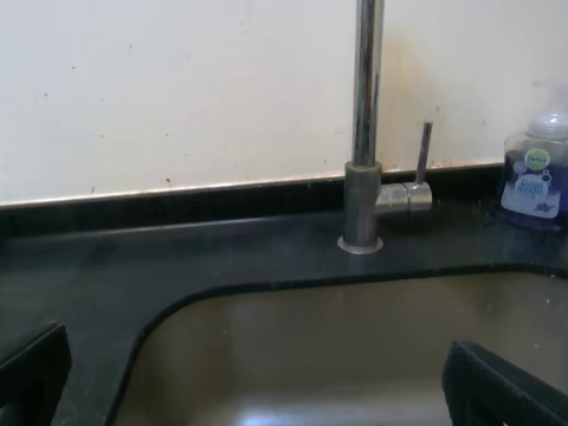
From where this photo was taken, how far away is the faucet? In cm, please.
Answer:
38.6
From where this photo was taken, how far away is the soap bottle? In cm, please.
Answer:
39.3
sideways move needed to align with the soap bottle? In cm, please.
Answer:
right: 29.3
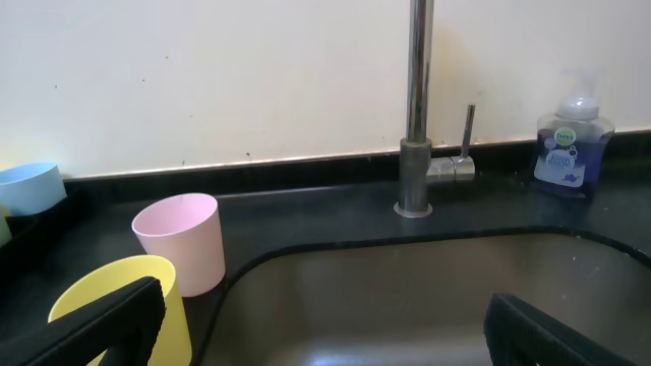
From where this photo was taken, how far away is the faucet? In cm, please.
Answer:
38.7
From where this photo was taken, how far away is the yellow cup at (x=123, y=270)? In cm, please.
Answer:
25.3
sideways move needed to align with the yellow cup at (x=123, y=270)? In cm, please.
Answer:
left: 15.6
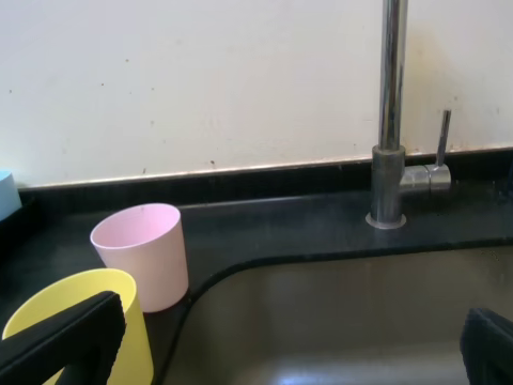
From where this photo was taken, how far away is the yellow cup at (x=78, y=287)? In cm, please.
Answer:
25.3
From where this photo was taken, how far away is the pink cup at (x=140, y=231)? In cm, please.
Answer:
34.0
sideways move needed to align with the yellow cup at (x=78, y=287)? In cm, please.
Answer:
left: 15.8
